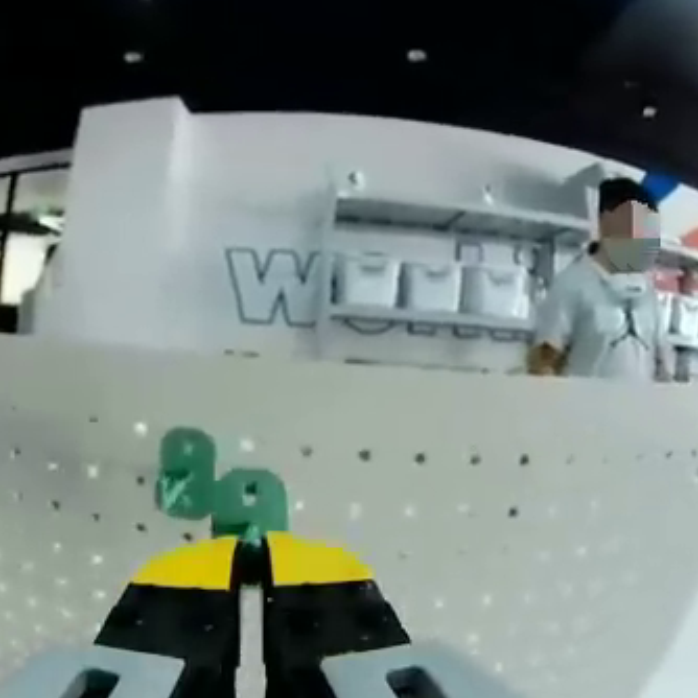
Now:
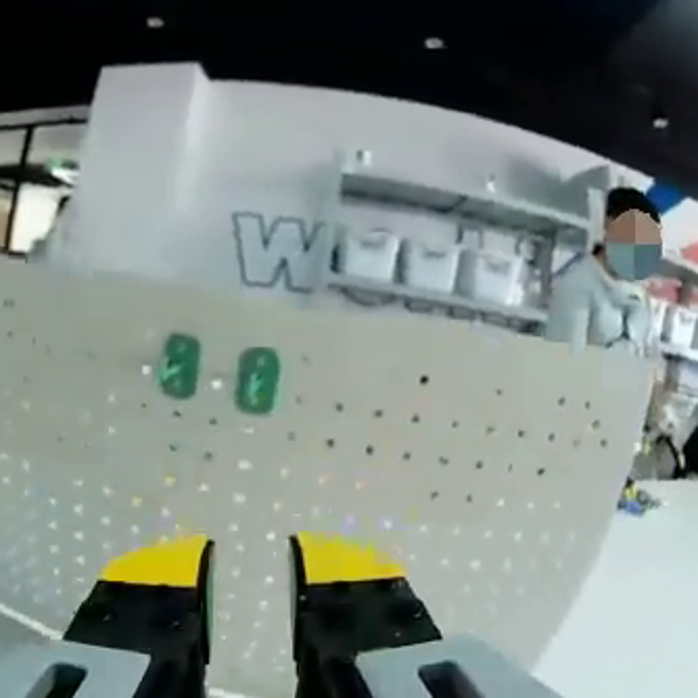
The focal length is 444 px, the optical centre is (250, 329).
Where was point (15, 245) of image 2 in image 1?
[5, 296]
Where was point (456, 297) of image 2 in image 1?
[461, 316]
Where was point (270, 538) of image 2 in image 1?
hidden
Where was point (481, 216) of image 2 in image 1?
[479, 229]
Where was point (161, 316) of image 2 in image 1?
[156, 401]
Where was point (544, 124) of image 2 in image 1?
[533, 129]
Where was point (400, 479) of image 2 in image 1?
[493, 580]
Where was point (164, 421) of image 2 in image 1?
[172, 540]
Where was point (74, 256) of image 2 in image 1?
[62, 306]
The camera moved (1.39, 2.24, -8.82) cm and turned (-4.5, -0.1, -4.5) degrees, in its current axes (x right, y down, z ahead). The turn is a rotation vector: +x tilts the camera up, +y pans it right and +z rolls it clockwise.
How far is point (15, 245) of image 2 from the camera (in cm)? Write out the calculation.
In image 1: (5, 296)
Lens distortion: too large to triangulate
Estimated depth ≈ 347.9 cm
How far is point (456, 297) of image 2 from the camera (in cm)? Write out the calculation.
In image 1: (461, 316)
Lens distortion: too large to triangulate
Estimated depth ≈ 202.9 cm
